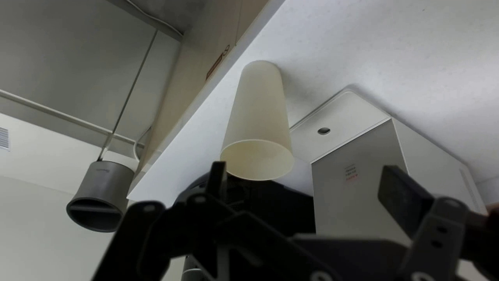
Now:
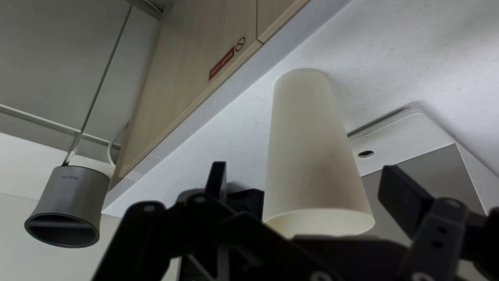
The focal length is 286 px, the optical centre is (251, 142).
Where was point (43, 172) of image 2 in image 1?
[82, 167]
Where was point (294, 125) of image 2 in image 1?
[244, 96]
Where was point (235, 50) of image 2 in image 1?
[223, 55]
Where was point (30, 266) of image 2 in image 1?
[69, 250]
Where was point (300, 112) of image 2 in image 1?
[249, 88]
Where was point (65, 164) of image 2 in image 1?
[100, 159]
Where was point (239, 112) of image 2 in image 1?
[220, 98]
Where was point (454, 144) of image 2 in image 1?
[391, 119]
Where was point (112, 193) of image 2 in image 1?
[133, 183]
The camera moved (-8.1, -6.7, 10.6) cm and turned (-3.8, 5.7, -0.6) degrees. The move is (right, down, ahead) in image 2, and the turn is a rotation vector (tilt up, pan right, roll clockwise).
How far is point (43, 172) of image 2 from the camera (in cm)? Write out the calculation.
In image 1: (82, 167)
Lens distortion: small
Without the rotation = (82, 167) rotated by (3.8, -5.7, 0.6) degrees = (42, 147)
Shift in y = 147 - 172 = -25 px
Pixels from centre = 147 - 142 = 5 px
Depth = (focal length * move down - pixels from centre * move ahead) / shift = (286 * (-6.7) - 5 * 10.6) / (-25) = (-1916.2 - 53) / (-25) = -1969.2 / (-25) = 78.8 cm
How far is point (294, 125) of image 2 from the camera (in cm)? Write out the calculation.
In image 1: (244, 96)
Lens distortion: small
Without the rotation = (244, 96) rotated by (3.8, -5.7, 0.6) degrees = (216, 76)
Shift in x = 216 - 294 = -78 px
Pixels from centre = 216 - 251 = -35 px
Depth = (focal length * move right - pixels from centre * move ahead) / shift = (286 * (-8.1) - (-35) * 10.6) / (-78) = (-2316.6 - (-371)) / (-78) = -1945.6 / (-78) = 24.9 cm
